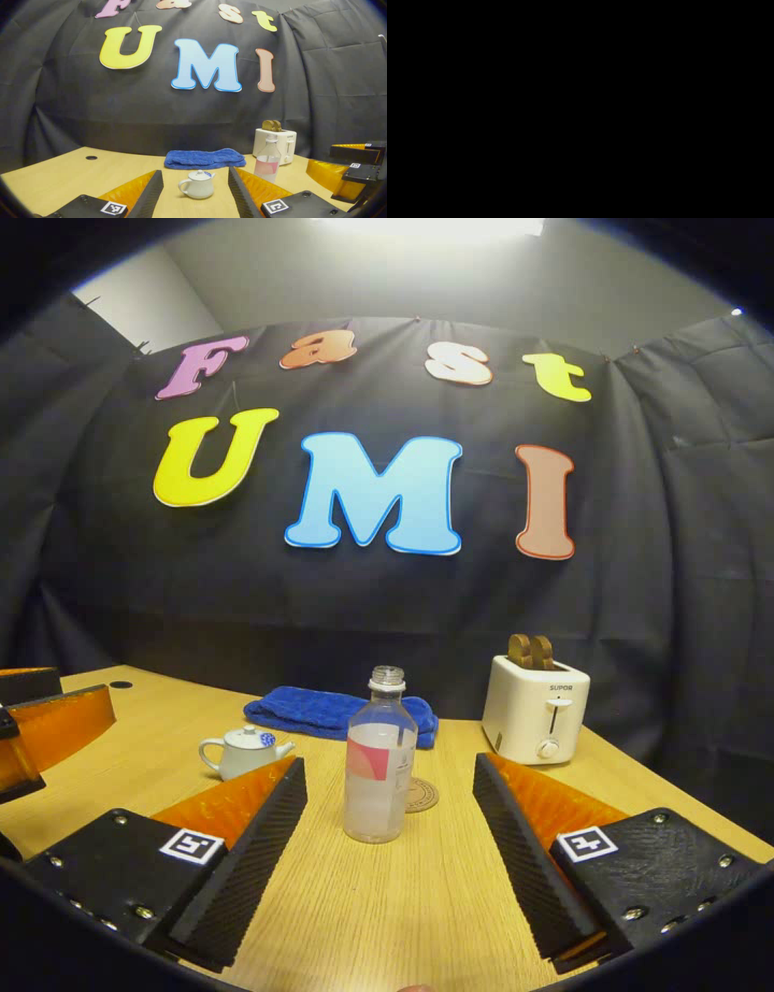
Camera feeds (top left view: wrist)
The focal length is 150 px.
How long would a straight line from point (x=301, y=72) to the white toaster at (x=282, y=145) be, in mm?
around 669 millimeters
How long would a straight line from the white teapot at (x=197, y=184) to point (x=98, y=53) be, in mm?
around 860 millimeters
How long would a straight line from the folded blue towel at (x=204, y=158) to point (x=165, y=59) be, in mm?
around 587 millimeters
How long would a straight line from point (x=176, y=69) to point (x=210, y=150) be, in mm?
around 514 millimeters
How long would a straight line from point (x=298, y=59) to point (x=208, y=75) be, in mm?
around 727 millimeters
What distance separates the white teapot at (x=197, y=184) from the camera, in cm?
around 31.6 centimeters
